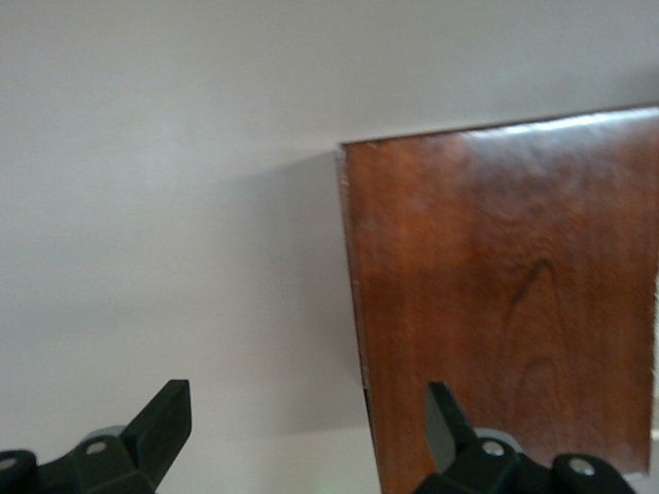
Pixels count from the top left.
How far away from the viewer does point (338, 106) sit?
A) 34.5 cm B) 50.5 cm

B

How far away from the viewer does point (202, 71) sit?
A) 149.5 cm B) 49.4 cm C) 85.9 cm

B

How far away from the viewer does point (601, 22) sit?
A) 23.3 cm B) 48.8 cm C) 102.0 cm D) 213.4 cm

B

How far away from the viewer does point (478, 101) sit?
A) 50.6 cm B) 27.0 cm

A

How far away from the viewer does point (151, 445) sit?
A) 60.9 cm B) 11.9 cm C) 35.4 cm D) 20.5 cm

B

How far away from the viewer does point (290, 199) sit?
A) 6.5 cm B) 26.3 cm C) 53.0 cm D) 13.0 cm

C

